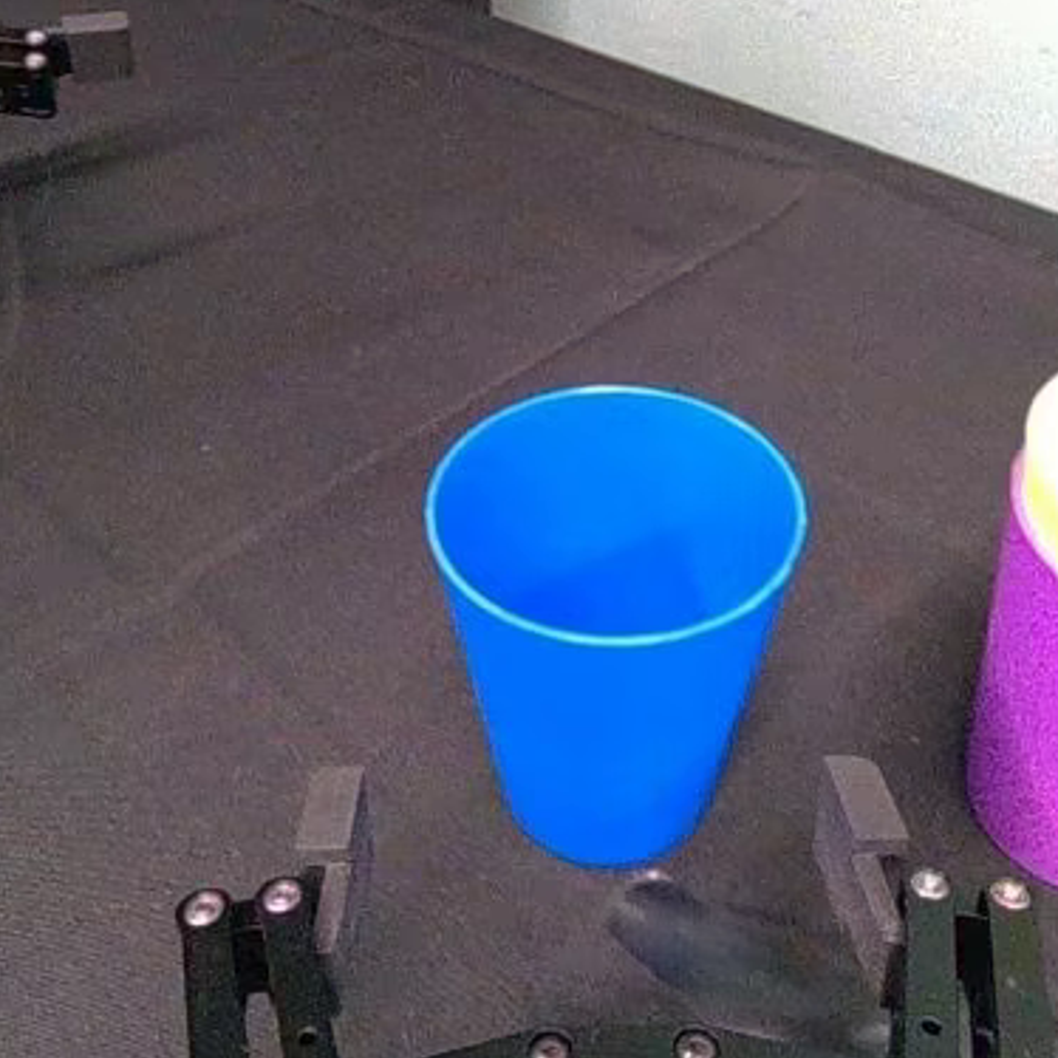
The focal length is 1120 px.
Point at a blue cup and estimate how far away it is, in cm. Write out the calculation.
Position in the image: (615, 527)
Endpoints: (510, 807), (661, 393)
Size in the image = sqrt((661 - 510)^2 + (807 - 393)^2) = 441 px
Real size: about 8.8 cm
Distance from the camera = focal length * real size / size in the image = 1120 * 8.8 / 441 = 22.3 cm
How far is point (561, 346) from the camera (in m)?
0.366
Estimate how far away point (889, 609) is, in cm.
27.4
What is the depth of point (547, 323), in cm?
37.5
